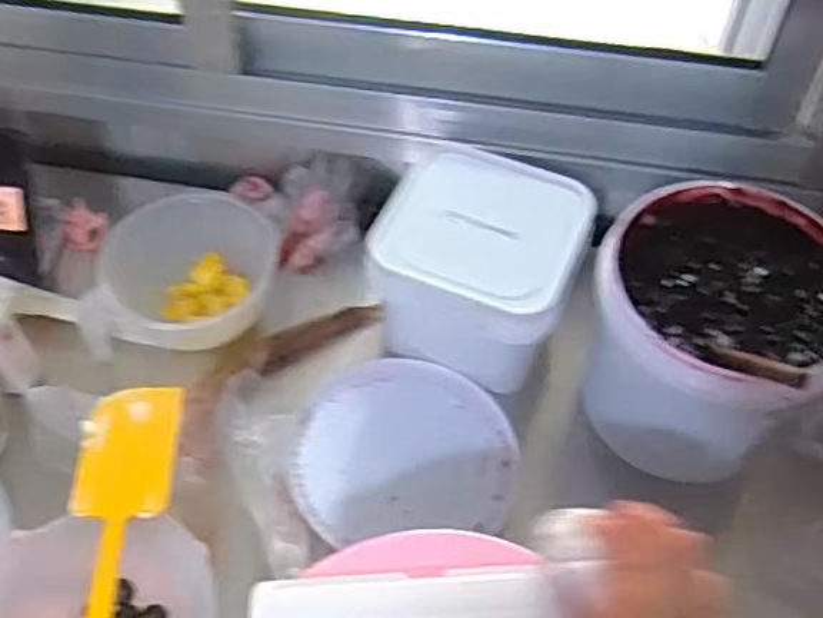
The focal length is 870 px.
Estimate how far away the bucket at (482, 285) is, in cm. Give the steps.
Edges: (510, 159), (430, 362)
Physical size: about 20.0 cm
Size in pixels = sqrt((510 - 430)^2 + (362 - 159)^2) = 218 px
Distance = focal length * physical size / size in pixels = 870 * 20.0 / 218 = 79.8 cm
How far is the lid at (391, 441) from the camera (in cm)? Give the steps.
Edges: (291, 455), (519, 455)
Physical size: about 20.3 cm
Size in pixels = 519 - 291 = 228 px
Distance = focal length * physical size / size in pixels = 870 * 20.3 / 228 = 77.5 cm
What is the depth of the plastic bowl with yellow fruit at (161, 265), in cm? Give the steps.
Edges: (82, 296), (268, 294)
Physical size: about 17.6 cm
Size in pixels = sqrt((268 - 82)^2 + (296 - 294)^2) = 186 px
Distance = focal length * physical size / size in pixels = 870 * 17.6 / 186 = 82.3 cm
